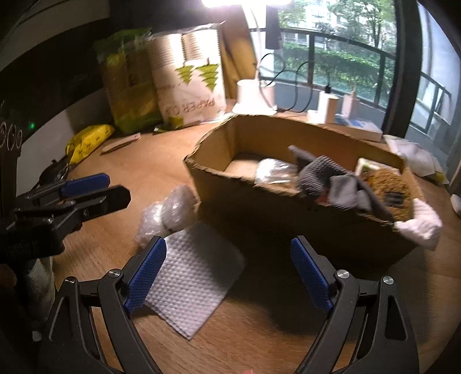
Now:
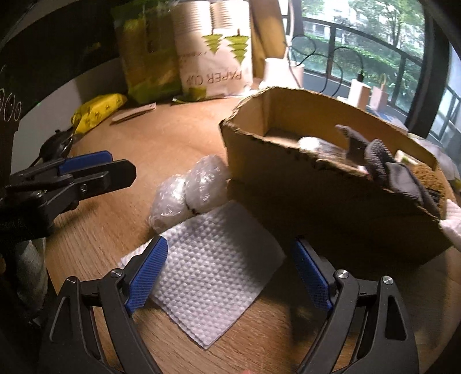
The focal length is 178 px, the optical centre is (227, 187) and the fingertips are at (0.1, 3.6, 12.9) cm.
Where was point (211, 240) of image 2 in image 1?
[186, 251]
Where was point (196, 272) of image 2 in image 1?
[176, 277]
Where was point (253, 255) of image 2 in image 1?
[219, 262]
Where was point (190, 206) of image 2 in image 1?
[167, 226]
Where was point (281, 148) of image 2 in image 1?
[226, 179]
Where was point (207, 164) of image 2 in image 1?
[178, 193]
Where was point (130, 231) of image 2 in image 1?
[122, 248]
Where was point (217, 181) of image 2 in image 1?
[186, 206]
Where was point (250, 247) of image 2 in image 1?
[216, 256]
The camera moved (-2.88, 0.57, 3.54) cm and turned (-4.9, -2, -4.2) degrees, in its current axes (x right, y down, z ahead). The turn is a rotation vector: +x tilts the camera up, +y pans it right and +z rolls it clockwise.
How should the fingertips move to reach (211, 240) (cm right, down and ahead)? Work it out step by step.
In image 1: (186, 251)
Lens distortion: too large to triangulate
Depth ~ 12.3 cm
Right of the camera = (x - centre x) * depth / focal length = (211 - 227) * 12.3 / 178 = -1.1 cm
Down from the camera = (y - centre y) * depth / focal length = (240 - 187) * 12.3 / 178 = 3.7 cm
Offset = (right, down, depth) - fingertips = (-1.1, 3.7, 12.3) - (0.1, 3.6, 12.9) = (-1.2, 0.1, -0.6) cm
Would the fingertips close on that exact spot? yes
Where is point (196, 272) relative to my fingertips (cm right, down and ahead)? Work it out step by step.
In image 1: (176, 277)
Lens distortion: too large to triangulate
Depth ~ 11.3 cm
Right of the camera ~ -2.2 cm
Down from the camera ~ 5.9 cm
Offset = (right, down, depth) - fingertips = (-2.2, 5.9, 11.3) - (0.1, 3.6, 12.9) = (-2.3, 2.3, -1.6) cm
Would the fingertips close on that exact spot? maybe
